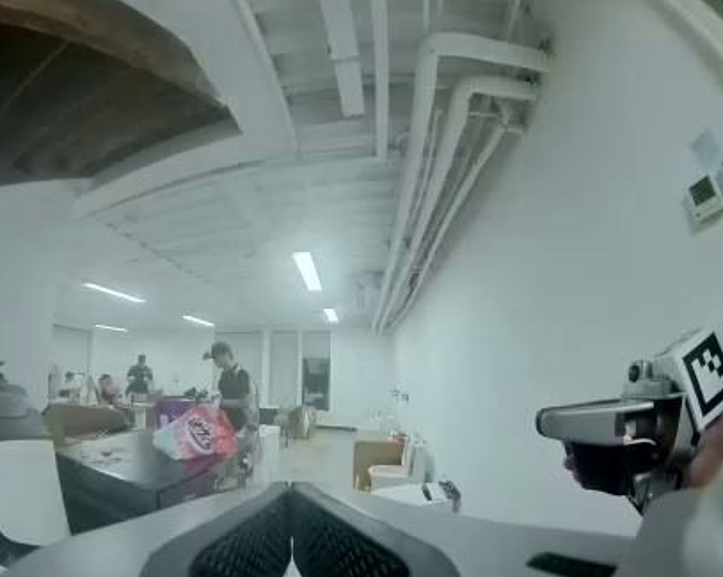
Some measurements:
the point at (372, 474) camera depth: 2.45 m
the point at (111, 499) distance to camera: 0.32 m
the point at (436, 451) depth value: 2.35 m
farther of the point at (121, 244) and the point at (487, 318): The point at (121, 244)
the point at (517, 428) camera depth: 1.20 m
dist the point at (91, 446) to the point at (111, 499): 0.30 m
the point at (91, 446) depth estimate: 0.47 m
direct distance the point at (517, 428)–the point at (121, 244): 3.74 m
